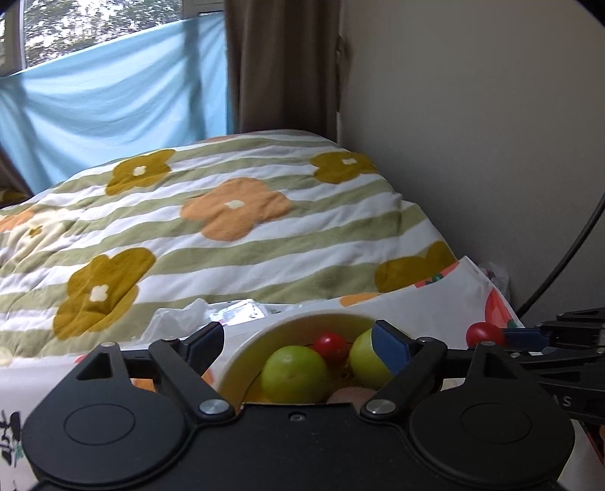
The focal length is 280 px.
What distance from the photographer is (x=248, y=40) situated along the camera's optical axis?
0.91 m

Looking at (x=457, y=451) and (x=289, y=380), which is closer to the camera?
(x=457, y=451)

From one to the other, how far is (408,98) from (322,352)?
94.9cm

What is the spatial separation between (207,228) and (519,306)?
2.908ft

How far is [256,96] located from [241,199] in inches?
26.87

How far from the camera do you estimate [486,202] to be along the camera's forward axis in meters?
0.67

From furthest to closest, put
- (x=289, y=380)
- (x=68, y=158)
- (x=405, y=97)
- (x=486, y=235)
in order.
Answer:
(x=68, y=158) → (x=405, y=97) → (x=486, y=235) → (x=289, y=380)

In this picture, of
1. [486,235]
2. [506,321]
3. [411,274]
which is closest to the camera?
[506,321]

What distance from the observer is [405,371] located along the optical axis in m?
0.08

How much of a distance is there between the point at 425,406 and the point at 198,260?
23.25 inches

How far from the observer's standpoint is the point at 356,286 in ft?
1.81

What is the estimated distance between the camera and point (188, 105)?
1.17 m

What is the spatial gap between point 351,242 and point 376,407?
23.30 inches

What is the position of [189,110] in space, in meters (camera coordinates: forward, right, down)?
(1.190, -0.545, -0.758)

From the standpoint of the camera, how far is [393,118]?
36.27 inches

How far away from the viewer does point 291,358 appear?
0.20 meters

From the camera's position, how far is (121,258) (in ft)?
1.91

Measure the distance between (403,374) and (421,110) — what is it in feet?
3.18

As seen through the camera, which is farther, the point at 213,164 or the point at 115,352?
the point at 213,164

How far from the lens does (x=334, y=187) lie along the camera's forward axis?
812 millimetres

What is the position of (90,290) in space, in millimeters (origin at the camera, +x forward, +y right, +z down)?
(522, -478, 64)

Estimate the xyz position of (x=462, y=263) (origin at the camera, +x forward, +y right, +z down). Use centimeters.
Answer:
(31.3, 20.6, 0.1)

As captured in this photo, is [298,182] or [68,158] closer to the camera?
[298,182]
